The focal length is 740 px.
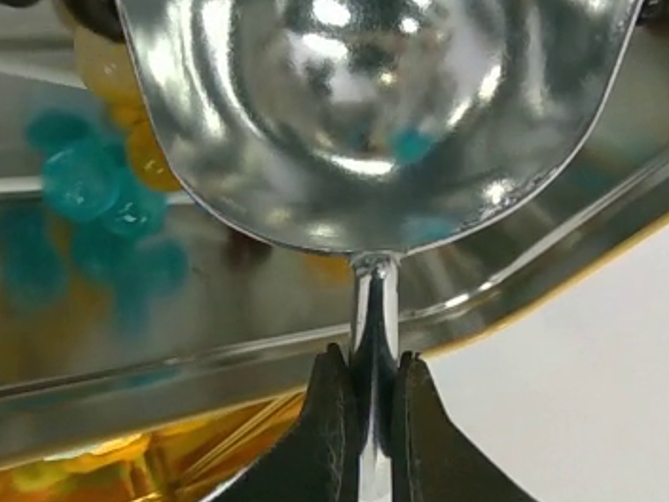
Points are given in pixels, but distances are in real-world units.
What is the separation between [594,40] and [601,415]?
11.35 inches

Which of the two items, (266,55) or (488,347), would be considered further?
(488,347)

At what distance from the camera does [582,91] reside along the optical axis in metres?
0.10

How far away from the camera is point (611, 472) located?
345mm

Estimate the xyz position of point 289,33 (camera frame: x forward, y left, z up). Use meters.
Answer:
(0.103, 0.006, 0.030)

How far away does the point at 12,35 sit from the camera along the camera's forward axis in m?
0.12

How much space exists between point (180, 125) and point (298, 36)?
0.02 m

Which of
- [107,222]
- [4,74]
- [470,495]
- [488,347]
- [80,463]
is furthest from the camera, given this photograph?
[488,347]

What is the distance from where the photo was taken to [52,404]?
0.14m

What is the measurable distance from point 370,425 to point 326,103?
4.7 centimetres

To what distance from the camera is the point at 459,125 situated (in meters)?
0.11

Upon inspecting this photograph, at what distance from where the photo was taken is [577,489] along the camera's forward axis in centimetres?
35.7

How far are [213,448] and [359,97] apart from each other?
0.22m

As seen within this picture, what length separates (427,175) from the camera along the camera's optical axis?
0.365ft

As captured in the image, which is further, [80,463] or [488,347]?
[488,347]

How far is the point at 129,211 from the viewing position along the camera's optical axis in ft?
0.50

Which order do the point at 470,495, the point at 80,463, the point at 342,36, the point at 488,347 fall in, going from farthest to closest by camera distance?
1. the point at 488,347
2. the point at 80,463
3. the point at 342,36
4. the point at 470,495

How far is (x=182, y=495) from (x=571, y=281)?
19.5cm

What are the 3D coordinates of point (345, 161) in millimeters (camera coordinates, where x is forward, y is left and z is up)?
(110, -2, 13)

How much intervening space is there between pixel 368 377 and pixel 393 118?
45 millimetres

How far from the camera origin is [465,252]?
0.20 meters

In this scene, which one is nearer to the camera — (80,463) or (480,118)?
(480,118)

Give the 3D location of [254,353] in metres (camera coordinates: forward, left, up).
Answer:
(0.167, 0.018, -0.023)
